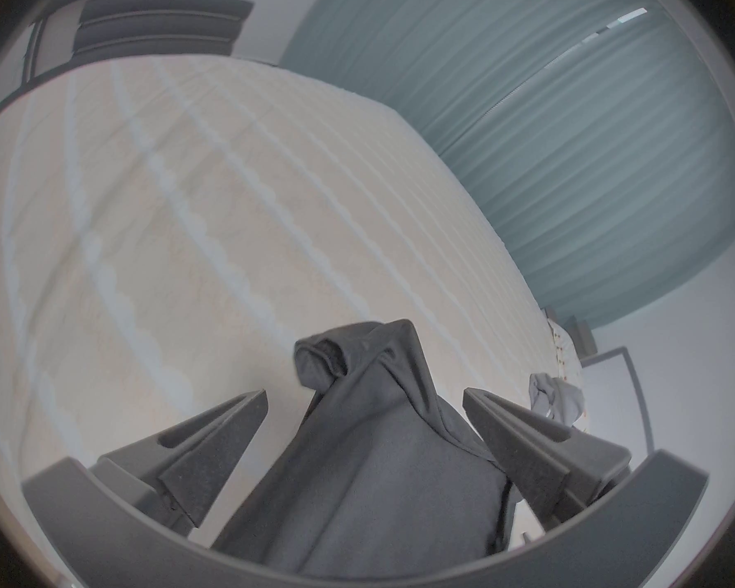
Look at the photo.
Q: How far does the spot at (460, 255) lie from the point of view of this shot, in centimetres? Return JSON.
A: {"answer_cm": 43.3}
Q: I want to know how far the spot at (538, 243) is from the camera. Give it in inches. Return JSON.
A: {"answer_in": 44.3}
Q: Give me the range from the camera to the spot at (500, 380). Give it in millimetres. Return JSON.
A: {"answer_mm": 332}
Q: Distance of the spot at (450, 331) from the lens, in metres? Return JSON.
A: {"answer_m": 0.286}
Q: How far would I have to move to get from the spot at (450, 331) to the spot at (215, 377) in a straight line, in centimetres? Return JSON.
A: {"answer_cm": 27.5}
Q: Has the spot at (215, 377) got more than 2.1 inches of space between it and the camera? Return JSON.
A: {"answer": true}
